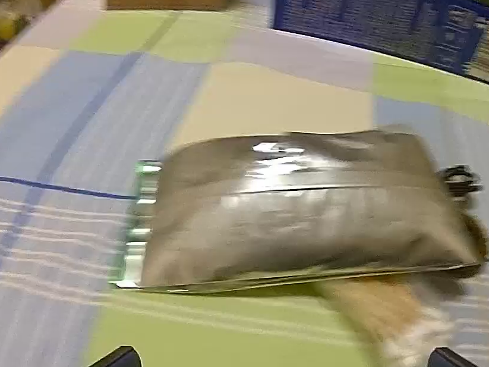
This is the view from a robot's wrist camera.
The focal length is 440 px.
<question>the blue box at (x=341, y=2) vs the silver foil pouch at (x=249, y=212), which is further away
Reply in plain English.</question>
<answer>The farther one is the blue box.</answer>
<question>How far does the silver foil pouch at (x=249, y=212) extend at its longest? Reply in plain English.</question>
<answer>I'd say 181 mm.</answer>
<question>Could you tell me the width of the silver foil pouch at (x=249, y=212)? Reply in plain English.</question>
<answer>About 78 mm.</answer>
